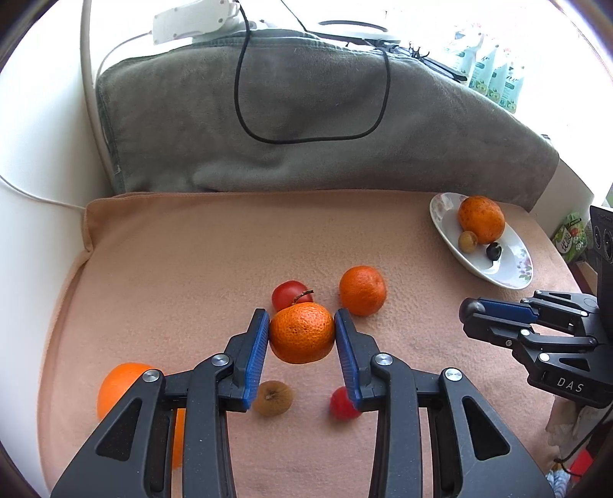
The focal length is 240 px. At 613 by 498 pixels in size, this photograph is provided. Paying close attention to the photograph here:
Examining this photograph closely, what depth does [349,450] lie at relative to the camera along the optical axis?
11.4 cm

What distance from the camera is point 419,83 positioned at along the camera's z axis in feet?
0.628

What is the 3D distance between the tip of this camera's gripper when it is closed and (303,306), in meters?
0.017

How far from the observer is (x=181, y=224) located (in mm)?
243

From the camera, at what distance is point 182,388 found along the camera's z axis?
0.217ft

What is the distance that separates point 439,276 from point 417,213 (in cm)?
10.4

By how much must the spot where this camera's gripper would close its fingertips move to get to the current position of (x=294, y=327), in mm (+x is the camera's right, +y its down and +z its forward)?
(-3, -1, -24)

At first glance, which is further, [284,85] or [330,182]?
[330,182]

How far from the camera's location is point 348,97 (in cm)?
20.3

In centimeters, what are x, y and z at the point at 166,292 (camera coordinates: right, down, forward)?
(-12.3, 3.4, 18.6)

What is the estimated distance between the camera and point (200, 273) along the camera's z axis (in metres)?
0.205

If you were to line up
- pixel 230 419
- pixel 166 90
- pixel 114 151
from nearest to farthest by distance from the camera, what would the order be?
pixel 230 419, pixel 166 90, pixel 114 151

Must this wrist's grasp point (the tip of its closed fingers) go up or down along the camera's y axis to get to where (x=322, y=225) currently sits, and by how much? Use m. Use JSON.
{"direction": "up", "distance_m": 0.067}

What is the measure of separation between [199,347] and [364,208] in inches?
9.28

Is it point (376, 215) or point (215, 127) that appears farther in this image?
point (376, 215)

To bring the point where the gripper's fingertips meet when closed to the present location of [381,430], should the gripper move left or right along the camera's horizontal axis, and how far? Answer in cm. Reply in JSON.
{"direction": "right", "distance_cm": 2.3}

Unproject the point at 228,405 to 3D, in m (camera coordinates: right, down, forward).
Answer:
(-0.025, 0.051, 0.065)

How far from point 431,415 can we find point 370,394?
28 millimetres

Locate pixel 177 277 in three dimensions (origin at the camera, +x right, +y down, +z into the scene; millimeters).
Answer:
(-116, 21, 198)

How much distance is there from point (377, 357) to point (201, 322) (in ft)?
0.478

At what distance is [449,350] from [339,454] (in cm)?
12.8

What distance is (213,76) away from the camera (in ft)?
0.571

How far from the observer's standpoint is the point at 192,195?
25.7 cm

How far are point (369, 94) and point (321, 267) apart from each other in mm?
192

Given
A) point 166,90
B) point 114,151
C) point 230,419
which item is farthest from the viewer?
point 114,151

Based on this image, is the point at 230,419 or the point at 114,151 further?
the point at 114,151

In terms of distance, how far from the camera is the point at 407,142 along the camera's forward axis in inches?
9.03
